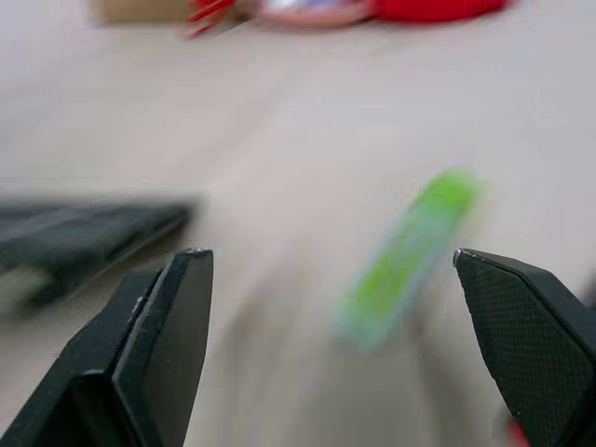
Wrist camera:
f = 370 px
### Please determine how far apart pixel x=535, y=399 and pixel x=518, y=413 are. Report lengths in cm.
0.7 cm

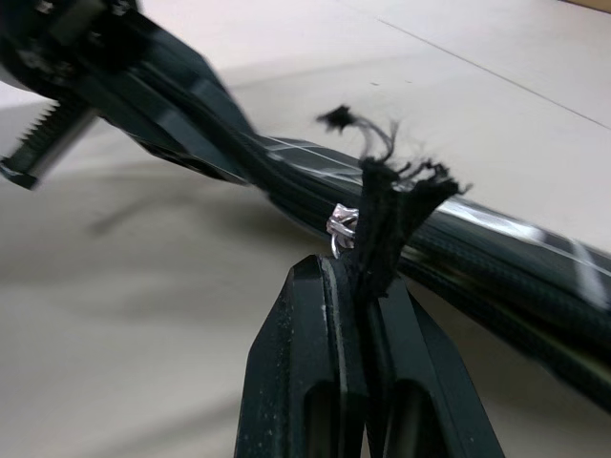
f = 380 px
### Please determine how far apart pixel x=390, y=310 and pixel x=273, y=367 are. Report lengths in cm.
2.3 cm

